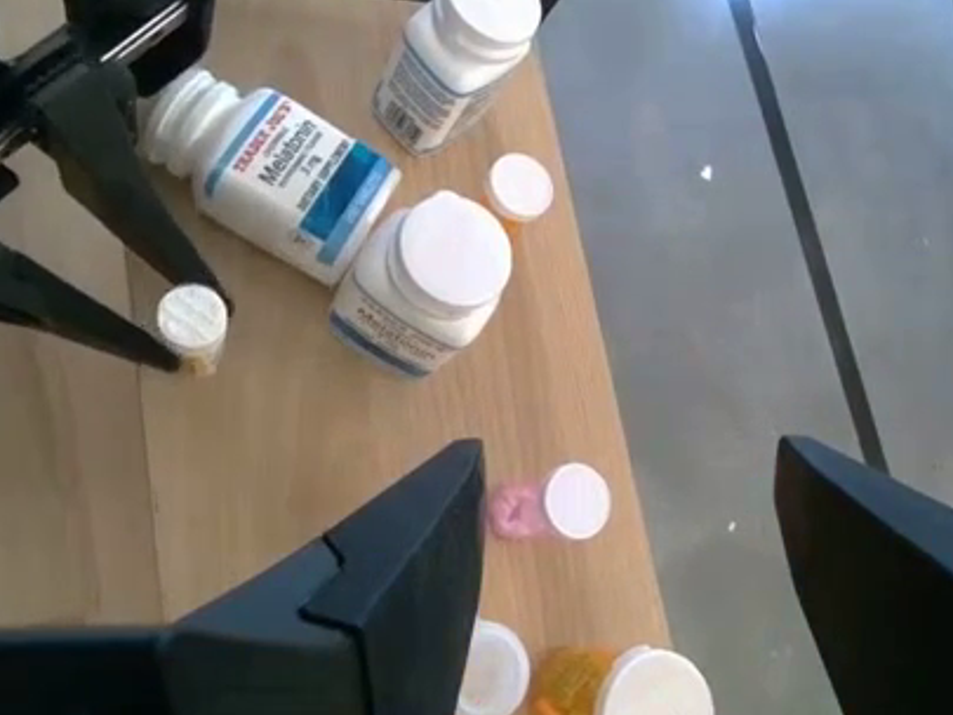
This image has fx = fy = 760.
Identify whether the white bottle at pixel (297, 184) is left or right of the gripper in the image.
left
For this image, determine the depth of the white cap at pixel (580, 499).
approximately 27.2 cm
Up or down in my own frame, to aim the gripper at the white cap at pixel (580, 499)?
down
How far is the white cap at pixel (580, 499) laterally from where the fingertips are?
0.8 cm left
